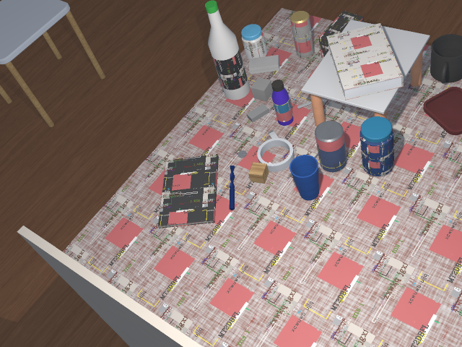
A straight line from the book near (x=364, y=61) to the block near (x=258, y=113) would be 0.33 m long.
The camera is separated from the can near (x=330, y=146) by 1.32 m.
When the point at (x=451, y=304) and the bottle near (x=281, y=103) are compared by distance to the camera, the closer is the point at (x=451, y=304).
